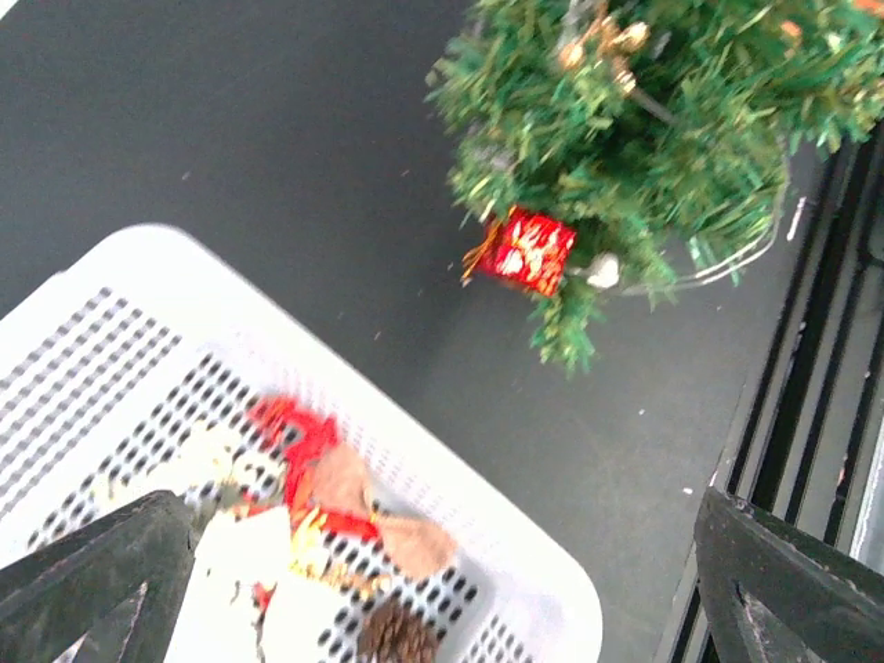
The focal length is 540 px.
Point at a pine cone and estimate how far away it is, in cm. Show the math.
Pixel: (394, 633)
Endpoints: (362, 631), (433, 631)
Size in pixels = 433 - 362 = 71 px
True size ≈ 4.3 cm
Distance from the camera = focal length × true size / size in pixels = 540 × 4.3 / 71 = 32.7 cm
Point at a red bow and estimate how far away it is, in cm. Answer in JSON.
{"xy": [311, 449], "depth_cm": 35.1}
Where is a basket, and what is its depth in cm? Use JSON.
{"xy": [532, 560], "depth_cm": 27.2}
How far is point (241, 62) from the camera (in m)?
0.470
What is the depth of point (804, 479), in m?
0.388
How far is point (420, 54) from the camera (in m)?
0.477
